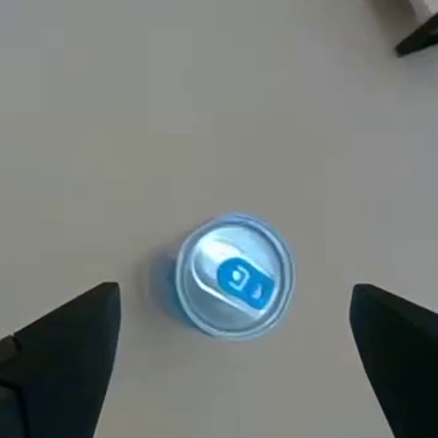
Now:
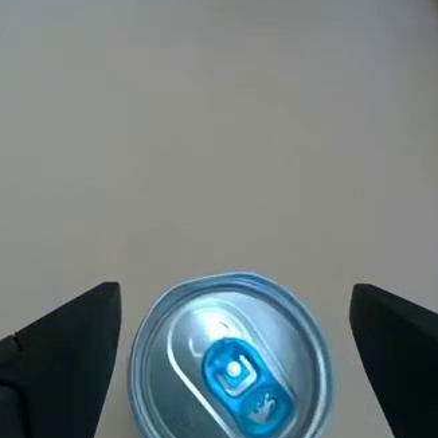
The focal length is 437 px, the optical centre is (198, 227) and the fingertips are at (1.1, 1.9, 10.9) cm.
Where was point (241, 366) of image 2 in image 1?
[240, 272]
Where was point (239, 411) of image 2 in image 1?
[245, 295]
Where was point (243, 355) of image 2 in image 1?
[239, 265]
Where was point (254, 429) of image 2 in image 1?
[255, 302]
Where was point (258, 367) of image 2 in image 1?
[249, 269]
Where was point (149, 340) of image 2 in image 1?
[182, 268]
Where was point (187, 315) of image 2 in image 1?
[201, 252]
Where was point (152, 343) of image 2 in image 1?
[184, 269]
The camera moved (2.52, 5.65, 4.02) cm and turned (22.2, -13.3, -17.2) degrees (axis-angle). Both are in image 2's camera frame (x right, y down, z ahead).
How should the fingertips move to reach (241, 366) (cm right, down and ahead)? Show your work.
Same point in image 1: (240, 272)
Lens distortion: small
With the camera's turn undone = (240, 272) rotated by (-22.2, 13.3, 17.2) degrees = (312, 496)
Disparity in y = 496 − 366 = 130 px
Pixels from centre = 496 − 227 = 269 px
Depth = (focal length × move down − pixels from centre × move ahead) / disparity = (437 × 5.65 − 269 × 4.02) / 130 = (2469.05 − 1081.38) / 130 = 1387.67 / 130 = 10.7 cm
Right of the camera = (x − centre x) × depth / focal length = (241 − 198) × 10.7 / 437 = 1.1 cm
Down from the camera = (y − centre y) × depth / focal length = (366 − 227) × 10.7 / 437 = 3.4 cm
From the fingertips = (right, down, depth) − fingertips = (1.1, 3.4, 10.7) − (1.1, 1.9, 10.9) = (0.0, 1.5, -0.2) cm
If I closed now, would that point be between the fingertips? maybe
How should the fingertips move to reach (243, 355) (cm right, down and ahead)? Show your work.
Same point in image 1: (239, 265)
Lens distortion: small
With the camera's turn undone = (239, 265) rotated by (-22.2, 13.3, 17.2) degrees = (313, 487)
Disparity in y = 487 − 355 = 132 px
Pixels from centre = 487 − 227 = 260 px
Depth = (focal length × move down − pixels from centre × move ahead) / disparity = (437 × 5.65 − 260 × 4.02) / 132 = (2469.05 − 1045.2) / 132 = 1423.85 / 132 = 10.8 cm
Right of the camera = (x − centre x) × depth / focal length = (243 − 198) × 10.8 / 437 = 1.1 cm
Down from the camera = (y − centre y) × depth / focal length = (355 − 227) × 10.8 / 437 = 3.2 cm
From the fingertips = (right, down, depth) − fingertips = (1.1, 3.2, 10.8) − (1.1, 1.9, 10.9) = (0.0, 1.3, -0.1) cm
If I closed now, would that point be between the fingertips? maybe
